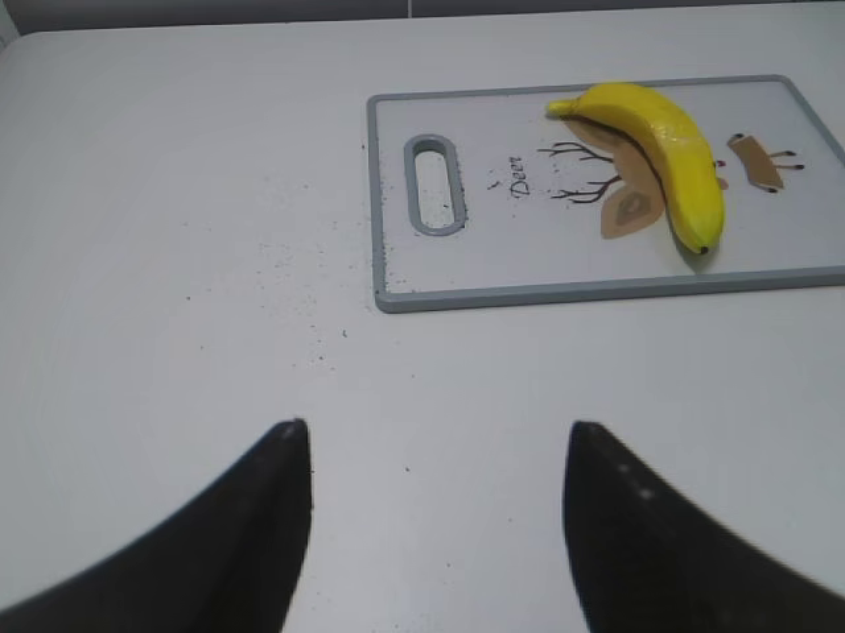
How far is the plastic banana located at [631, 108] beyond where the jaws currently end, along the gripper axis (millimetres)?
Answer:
About 402 millimetres along the axis.
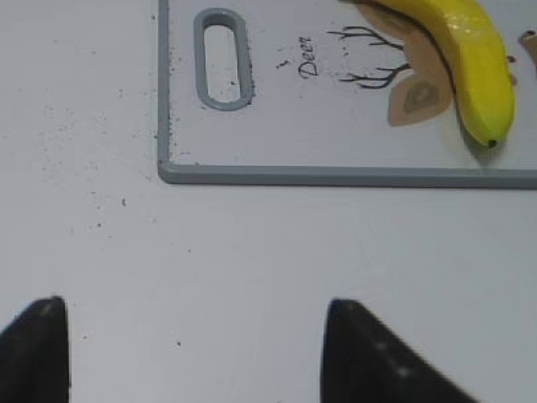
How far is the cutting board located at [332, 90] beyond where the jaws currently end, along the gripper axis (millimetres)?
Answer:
About 353 millimetres along the axis.
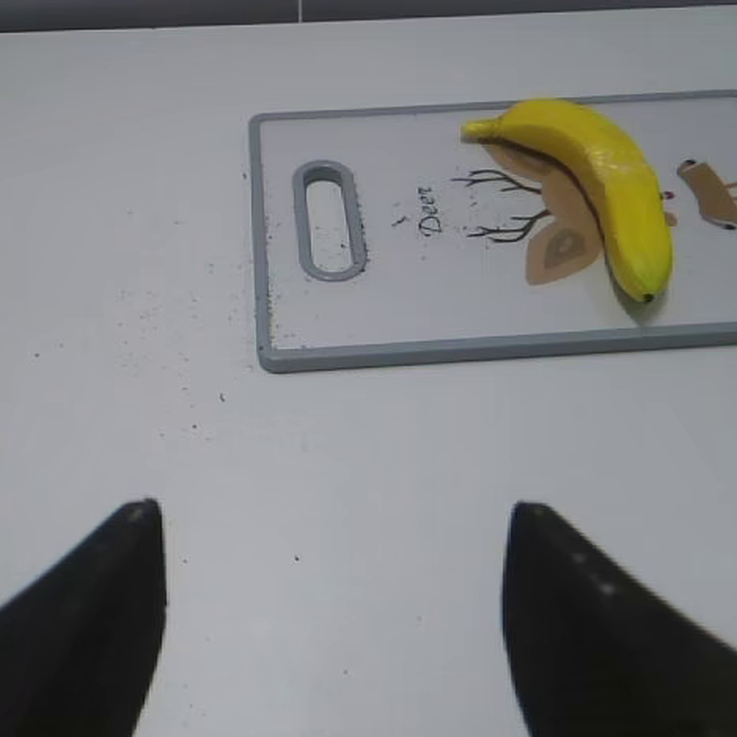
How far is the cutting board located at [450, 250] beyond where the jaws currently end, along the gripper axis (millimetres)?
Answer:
About 354 millimetres along the axis.
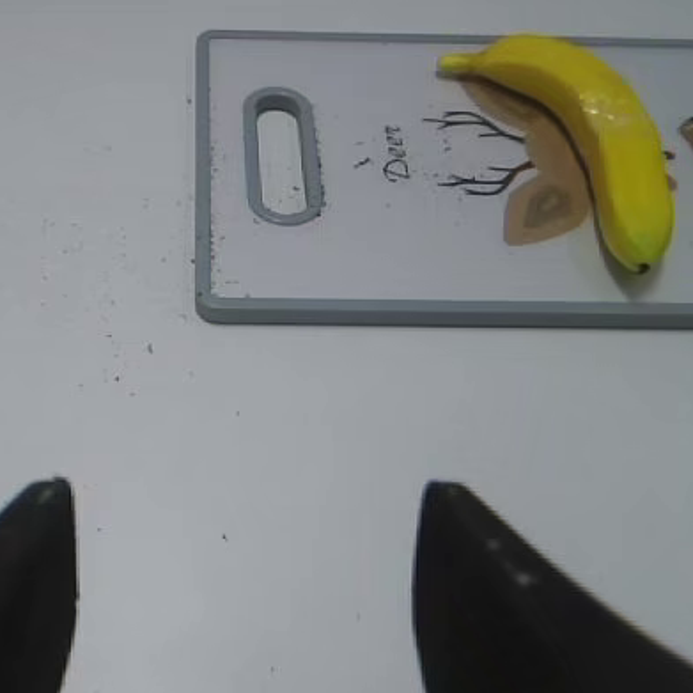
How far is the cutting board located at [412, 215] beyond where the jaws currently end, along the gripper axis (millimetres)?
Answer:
About 342 millimetres along the axis.
